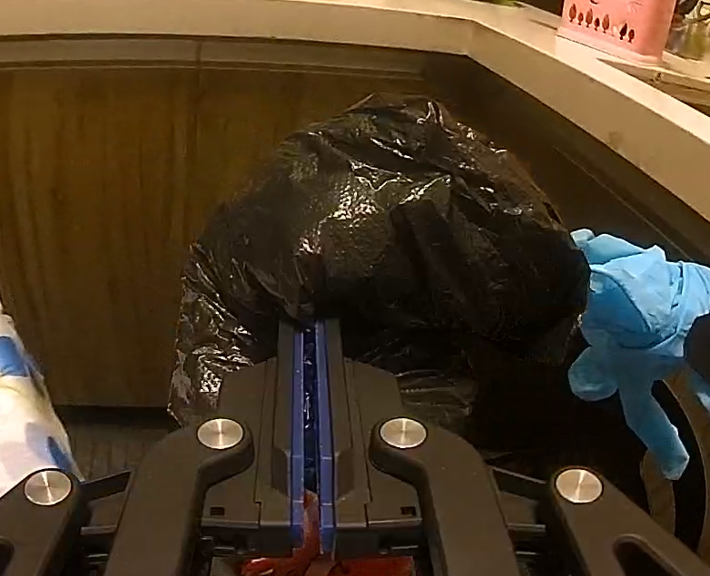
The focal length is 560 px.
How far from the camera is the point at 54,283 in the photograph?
2.453ft

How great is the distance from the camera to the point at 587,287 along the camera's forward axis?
0.416 feet

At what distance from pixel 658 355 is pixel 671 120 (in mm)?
292

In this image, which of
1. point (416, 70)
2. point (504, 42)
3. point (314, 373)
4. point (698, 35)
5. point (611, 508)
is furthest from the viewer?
point (698, 35)

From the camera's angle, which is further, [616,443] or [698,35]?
[698,35]

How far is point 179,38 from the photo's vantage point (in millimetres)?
592

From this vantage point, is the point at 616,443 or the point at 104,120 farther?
the point at 104,120

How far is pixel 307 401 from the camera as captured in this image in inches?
3.76

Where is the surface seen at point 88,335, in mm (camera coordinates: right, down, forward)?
(-417, 87, 821)

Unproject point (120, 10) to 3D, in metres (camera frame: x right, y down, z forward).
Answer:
(-0.266, -0.308, 0.539)

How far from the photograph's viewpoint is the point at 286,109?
68.1 cm

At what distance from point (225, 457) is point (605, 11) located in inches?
29.56

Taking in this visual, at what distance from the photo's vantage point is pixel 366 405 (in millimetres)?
94

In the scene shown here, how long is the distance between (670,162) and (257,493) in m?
0.396

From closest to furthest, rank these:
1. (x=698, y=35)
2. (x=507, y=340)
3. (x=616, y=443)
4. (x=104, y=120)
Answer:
(x=507, y=340)
(x=616, y=443)
(x=104, y=120)
(x=698, y=35)

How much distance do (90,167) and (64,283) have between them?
199 millimetres

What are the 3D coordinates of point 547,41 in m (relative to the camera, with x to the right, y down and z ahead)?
(0.236, -0.284, 0.597)

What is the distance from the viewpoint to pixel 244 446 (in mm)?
79

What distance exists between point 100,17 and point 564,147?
0.533m

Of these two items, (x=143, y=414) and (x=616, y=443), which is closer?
(x=616, y=443)

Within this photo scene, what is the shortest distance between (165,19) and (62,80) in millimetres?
153

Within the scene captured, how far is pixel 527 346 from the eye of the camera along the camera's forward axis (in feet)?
0.439

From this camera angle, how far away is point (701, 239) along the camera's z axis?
379mm
